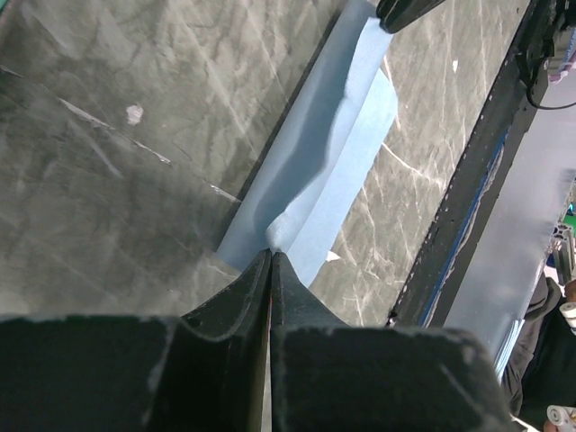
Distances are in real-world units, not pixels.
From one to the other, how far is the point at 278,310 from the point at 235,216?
0.082 metres

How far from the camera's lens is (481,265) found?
0.423m

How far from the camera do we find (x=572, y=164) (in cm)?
63.7

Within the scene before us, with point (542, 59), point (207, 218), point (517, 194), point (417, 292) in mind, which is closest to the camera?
point (207, 218)

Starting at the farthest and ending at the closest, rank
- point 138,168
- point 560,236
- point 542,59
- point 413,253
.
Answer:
point 560,236, point 542,59, point 413,253, point 138,168

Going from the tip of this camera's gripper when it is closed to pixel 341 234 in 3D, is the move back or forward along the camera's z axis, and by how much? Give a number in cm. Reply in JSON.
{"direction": "forward", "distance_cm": 7.5}

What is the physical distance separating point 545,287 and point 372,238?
37.79 inches

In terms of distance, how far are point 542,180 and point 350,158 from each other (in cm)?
46.8

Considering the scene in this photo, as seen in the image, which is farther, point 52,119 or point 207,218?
point 207,218

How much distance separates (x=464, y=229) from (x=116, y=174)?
0.329 metres

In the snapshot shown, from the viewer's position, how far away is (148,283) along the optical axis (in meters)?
0.146

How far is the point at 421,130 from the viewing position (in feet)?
0.845

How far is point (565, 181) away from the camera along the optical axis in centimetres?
63.5

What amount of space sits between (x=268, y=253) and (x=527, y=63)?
0.354 metres

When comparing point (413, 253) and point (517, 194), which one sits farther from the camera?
point (517, 194)

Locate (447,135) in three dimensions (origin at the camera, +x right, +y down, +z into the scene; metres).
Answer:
(0.132, -0.068, 0.288)

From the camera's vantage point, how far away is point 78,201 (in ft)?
0.396

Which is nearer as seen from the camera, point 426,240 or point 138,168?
point 138,168

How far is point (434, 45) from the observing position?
241mm

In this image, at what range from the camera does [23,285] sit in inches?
4.57

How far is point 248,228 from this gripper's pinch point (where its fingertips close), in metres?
0.018

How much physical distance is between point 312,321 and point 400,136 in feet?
0.642

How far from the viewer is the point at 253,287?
0.333 ft

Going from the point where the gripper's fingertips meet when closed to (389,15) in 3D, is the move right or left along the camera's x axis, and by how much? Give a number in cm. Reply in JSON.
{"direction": "right", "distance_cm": 4.9}

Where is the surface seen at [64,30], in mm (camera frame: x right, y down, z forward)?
(-68, -57, 106)

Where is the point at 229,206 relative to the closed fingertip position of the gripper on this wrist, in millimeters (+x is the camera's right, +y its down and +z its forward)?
(-20, -23, 14)

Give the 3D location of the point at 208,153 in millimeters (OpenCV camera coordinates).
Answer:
(-33, -27, 149)
